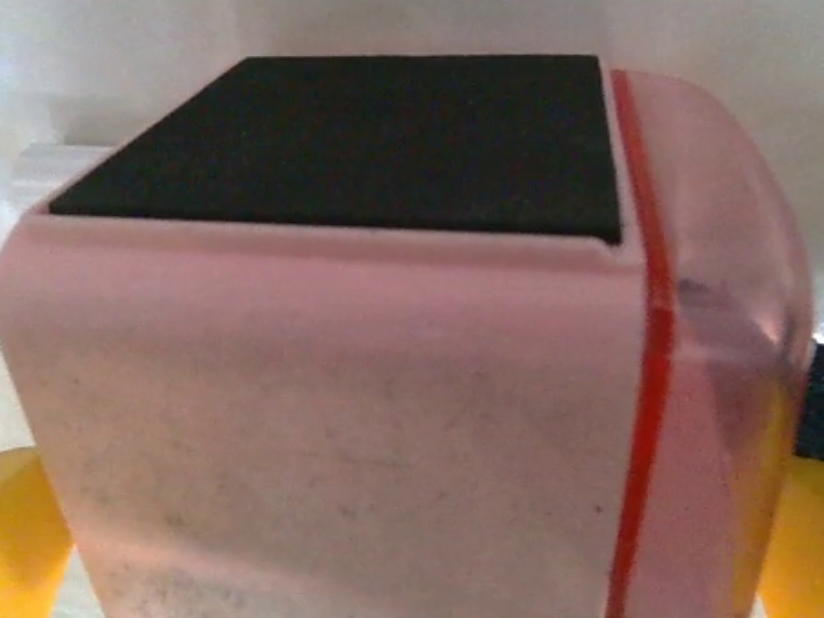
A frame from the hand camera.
Distance from the claw tips to the pink block at 359,386 is estimated at 0.049 m.
